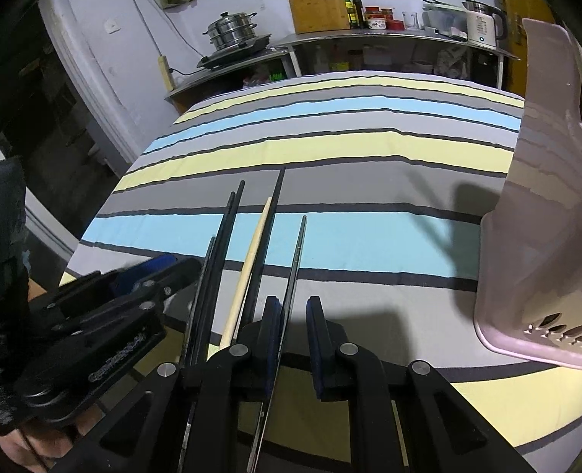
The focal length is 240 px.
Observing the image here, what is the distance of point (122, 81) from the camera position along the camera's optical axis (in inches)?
29.33

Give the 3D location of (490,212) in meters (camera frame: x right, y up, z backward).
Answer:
(0.142, 0.019, -0.122)

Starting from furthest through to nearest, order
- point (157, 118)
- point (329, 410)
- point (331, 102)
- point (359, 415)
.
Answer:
1. point (157, 118)
2. point (331, 102)
3. point (329, 410)
4. point (359, 415)

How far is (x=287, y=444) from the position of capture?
83 mm

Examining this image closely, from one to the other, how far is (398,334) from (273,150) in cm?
20.1

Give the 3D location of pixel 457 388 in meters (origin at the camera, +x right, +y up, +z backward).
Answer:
(0.083, -0.074, -0.075)

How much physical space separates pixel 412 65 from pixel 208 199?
4.574ft

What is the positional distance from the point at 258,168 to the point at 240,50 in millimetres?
1036

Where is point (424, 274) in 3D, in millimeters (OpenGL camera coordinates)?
(76, -21, -118)

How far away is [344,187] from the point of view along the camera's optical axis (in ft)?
0.565

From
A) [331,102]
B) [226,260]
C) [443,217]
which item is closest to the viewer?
[443,217]

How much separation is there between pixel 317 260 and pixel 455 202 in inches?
4.31

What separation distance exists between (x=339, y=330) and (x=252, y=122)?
0.293 metres

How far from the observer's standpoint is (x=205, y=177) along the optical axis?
0.788ft

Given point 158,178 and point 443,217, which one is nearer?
point 443,217

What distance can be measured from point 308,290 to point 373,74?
399mm

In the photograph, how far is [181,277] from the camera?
0.141 m

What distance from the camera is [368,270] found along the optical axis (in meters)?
0.129

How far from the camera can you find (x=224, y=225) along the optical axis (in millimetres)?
185

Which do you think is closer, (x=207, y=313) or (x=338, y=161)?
(x=207, y=313)

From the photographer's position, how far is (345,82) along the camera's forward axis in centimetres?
31.9

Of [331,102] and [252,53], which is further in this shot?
[252,53]

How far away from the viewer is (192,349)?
0.416 feet
